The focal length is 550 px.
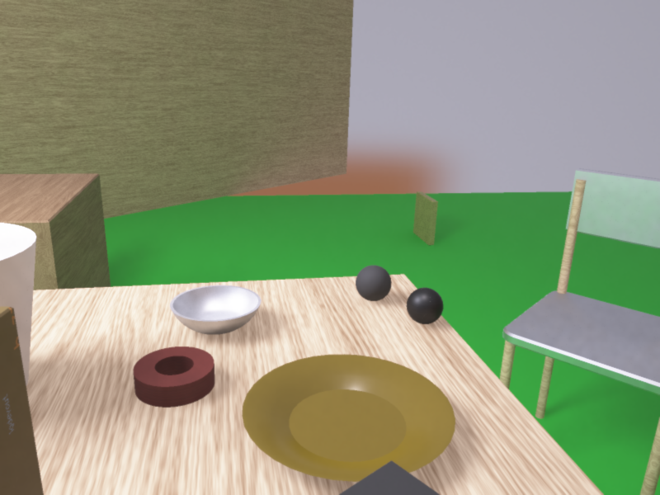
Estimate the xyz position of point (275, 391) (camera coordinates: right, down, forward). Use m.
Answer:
(-0.044, 0.116, 0.443)

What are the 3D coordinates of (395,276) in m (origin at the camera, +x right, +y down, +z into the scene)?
(0.088, 0.039, 0.734)

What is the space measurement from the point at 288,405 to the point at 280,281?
28.2 centimetres

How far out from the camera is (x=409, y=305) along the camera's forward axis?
588 mm

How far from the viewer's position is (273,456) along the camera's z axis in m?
0.361

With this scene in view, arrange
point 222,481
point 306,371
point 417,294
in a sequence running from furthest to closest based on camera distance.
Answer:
1. point 417,294
2. point 306,371
3. point 222,481

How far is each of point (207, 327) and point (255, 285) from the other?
163mm

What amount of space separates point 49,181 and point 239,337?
1.404 metres

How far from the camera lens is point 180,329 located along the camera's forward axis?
22.36 inches

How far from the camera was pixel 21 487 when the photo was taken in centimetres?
21.6

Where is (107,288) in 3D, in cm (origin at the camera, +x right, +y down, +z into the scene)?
(-27.0, 5.0, 66.5)

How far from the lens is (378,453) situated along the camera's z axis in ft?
1.273

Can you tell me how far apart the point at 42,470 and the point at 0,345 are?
0.216 m

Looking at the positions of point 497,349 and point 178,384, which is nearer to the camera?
point 178,384

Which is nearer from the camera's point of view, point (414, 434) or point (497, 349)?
point (414, 434)

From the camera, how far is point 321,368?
47.7cm

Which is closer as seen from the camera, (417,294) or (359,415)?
(359,415)

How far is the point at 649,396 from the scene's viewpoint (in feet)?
6.607

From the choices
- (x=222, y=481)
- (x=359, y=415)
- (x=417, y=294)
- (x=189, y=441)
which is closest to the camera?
(x=222, y=481)

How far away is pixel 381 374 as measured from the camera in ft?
1.551

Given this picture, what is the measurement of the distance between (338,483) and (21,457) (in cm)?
21.0

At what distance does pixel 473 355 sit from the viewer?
1.754 feet

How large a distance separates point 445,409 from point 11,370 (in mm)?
308
